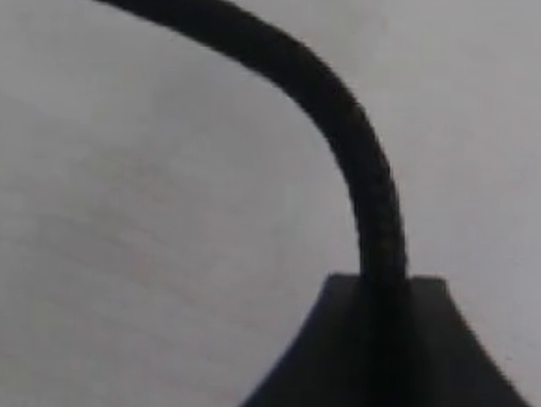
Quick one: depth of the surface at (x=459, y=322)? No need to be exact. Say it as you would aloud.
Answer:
One hundred five millimetres.
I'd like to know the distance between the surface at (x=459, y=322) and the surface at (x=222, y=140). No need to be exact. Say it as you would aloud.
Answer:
One hundred one millimetres.
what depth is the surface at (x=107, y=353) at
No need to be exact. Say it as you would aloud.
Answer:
One hundred ninety-four millimetres.
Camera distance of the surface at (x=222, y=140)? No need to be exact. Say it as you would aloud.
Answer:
One hundred ninety-seven millimetres.
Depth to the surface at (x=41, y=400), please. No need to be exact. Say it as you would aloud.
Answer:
One hundred ninety-one millimetres.
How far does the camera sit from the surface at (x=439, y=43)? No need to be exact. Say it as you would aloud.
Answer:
Two hundred thirteen millimetres.
